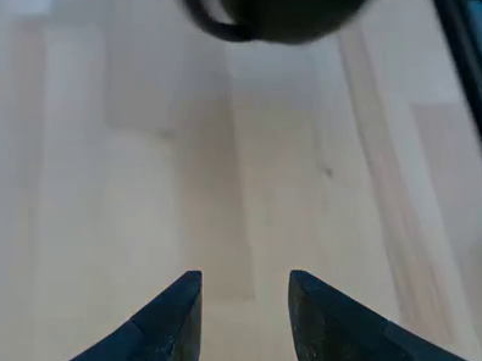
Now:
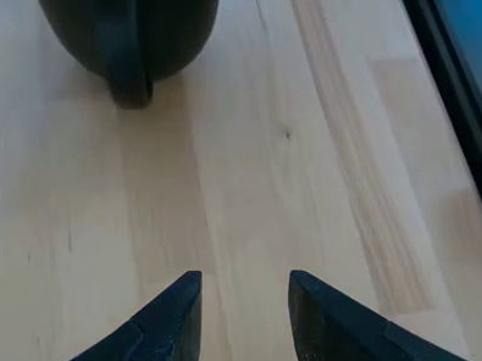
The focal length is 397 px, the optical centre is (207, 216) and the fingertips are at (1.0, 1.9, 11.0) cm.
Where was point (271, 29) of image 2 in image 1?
[319, 76]
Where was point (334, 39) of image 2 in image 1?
[379, 84]
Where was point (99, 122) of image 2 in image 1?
[155, 151]
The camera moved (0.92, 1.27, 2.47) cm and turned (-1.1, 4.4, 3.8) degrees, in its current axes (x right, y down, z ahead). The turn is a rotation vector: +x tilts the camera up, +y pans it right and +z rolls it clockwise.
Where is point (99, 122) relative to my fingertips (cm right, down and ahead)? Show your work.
Match in image 1: (155, 151)
Lens distortion: small
Corrected for the turn = (155, 151) rotated by (1.1, -4.4, -3.8) degrees = (119, 147)
Shift in y = 147 − 122 = 25 px
Pixels from centre = 147 − 216 = -69 px
Depth = (focal length × move down − pixels from centre × move ahead) / shift = (397 × 1.27 − (-69) × 2.47) / 25 = (504.19 − (-170.43)) / 25 = 674.62 / 25 = 27.0 cm
Right of the camera = (x − centre x) × depth / focal length = (99 − 207) × 27.0 / 397 = -7.3 cm
Down from the camera = (y − centre y) × depth / focal length = (122 − 216) × 27.0 / 397 = -6.4 cm
Offset = (right, down, depth) − fingertips = (-7.3, -6.4, 27.0) − (1.0, 1.9, 11.0) = (-8.3, -8.3, 16.0) cm
Between the fingers? no
